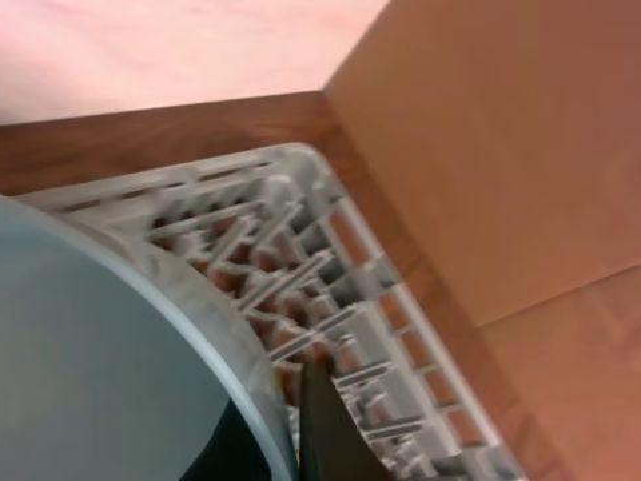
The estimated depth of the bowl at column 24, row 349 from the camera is 0.121 meters.
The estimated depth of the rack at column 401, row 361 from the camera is 0.413 meters.
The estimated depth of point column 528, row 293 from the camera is 0.525 meters.
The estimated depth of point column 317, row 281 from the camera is 0.445 meters.
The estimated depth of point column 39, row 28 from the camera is 0.309 meters.
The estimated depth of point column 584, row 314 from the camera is 0.491 meters.
